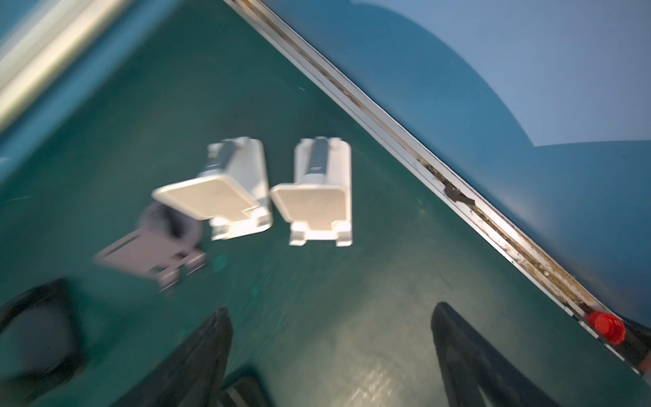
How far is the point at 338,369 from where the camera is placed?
0.250m

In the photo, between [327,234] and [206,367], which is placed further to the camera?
[327,234]

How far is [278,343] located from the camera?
0.259 meters

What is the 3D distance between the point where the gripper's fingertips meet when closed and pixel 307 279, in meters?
0.175

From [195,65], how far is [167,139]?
0.336 ft

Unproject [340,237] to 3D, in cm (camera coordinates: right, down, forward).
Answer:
(1.9, 4.3, 26.0)

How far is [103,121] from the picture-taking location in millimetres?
312

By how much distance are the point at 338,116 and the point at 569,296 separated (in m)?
0.309

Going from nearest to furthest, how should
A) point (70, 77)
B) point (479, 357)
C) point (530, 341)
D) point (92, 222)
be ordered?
point (479, 357), point (530, 341), point (92, 222), point (70, 77)

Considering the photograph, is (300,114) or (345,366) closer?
(345,366)

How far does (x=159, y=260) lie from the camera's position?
255 mm

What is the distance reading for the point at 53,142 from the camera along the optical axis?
0.315 m

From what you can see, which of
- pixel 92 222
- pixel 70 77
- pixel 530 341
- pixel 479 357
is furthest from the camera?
pixel 70 77

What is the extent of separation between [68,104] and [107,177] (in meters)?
0.123

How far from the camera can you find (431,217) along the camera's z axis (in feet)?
0.859

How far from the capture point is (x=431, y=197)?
0.265 metres

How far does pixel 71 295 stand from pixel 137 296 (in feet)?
0.296

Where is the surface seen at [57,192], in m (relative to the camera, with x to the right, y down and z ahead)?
(-0.357, -0.005, 0.305)

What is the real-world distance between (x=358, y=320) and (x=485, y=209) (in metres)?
0.183

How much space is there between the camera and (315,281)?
0.264 m

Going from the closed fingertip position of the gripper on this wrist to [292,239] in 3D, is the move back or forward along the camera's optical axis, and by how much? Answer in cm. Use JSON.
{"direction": "forward", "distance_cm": 16.9}

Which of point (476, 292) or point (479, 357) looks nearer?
point (479, 357)

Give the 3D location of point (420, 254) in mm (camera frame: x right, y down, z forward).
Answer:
(109, 61, 258)

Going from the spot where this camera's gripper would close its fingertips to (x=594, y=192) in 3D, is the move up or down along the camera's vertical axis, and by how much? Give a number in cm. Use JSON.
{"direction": "up", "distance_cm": 5.3}

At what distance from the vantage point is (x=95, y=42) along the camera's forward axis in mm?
327

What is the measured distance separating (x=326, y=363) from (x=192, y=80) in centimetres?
37.2

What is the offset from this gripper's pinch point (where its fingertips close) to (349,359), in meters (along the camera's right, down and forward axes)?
(0.028, 0.115, 0.155)
